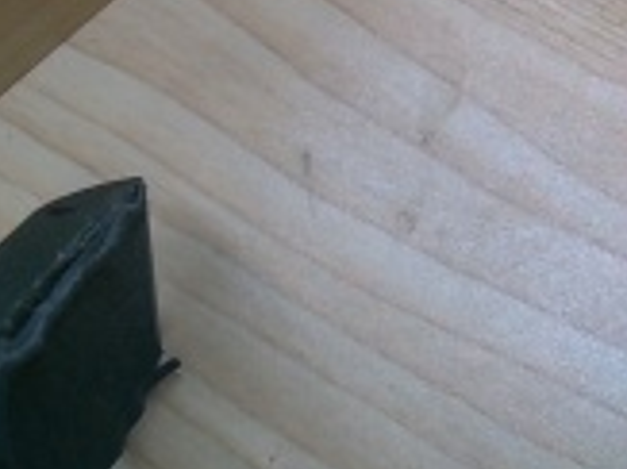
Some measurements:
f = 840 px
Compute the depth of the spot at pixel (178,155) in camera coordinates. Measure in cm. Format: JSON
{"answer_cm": 11.7}

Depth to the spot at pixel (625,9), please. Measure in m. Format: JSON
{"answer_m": 0.120}

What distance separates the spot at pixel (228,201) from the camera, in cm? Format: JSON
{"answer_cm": 11.3}

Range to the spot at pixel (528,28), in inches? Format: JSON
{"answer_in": 4.7}

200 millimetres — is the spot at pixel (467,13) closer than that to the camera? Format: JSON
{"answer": true}

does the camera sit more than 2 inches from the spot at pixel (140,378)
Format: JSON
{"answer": true}

